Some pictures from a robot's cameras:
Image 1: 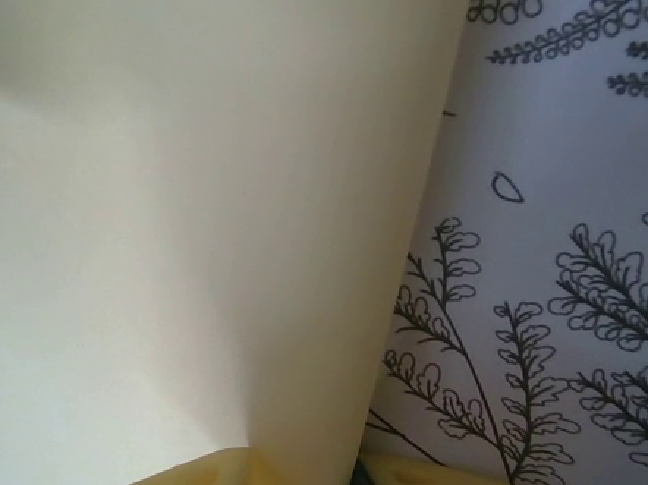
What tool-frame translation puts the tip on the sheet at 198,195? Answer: Left 16 millimeters, up 44 millimeters, forward 11 millimeters.
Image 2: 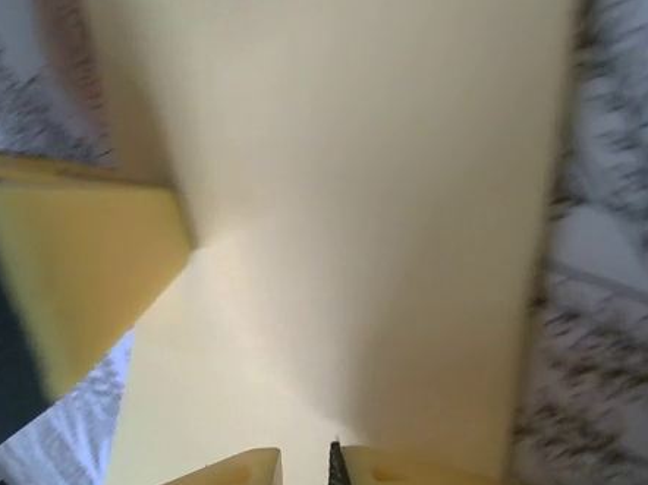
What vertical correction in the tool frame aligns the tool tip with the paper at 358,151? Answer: Up 51 millimeters.
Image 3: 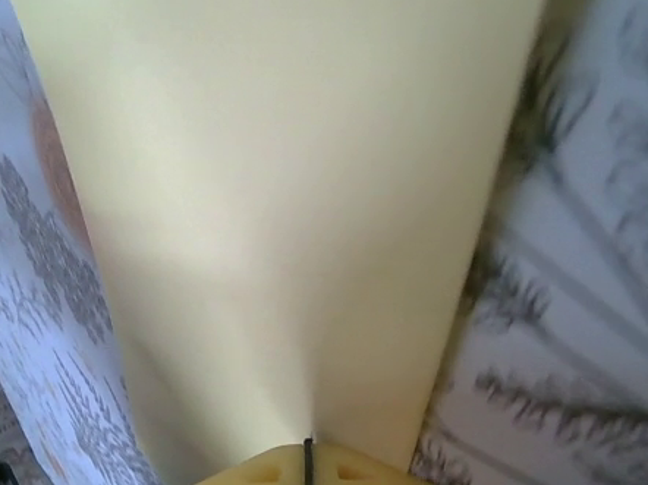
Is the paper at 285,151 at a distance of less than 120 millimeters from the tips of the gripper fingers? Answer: Yes.
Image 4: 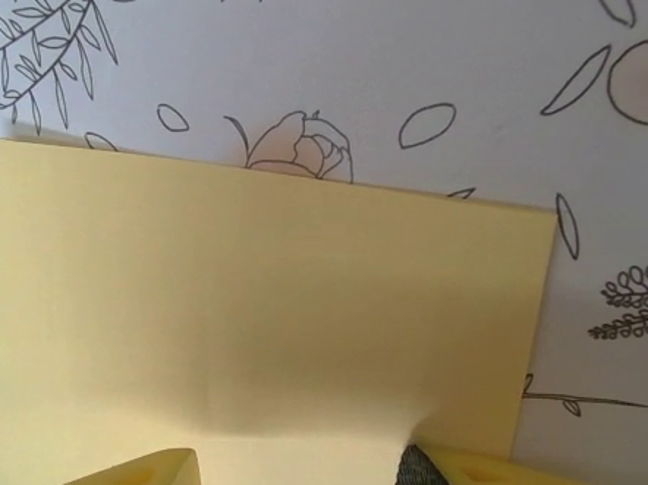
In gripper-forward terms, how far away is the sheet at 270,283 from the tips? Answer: About 11 millimeters.
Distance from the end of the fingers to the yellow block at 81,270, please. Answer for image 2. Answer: About 49 millimeters.
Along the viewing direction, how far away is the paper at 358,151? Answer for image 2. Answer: About 77 millimeters.
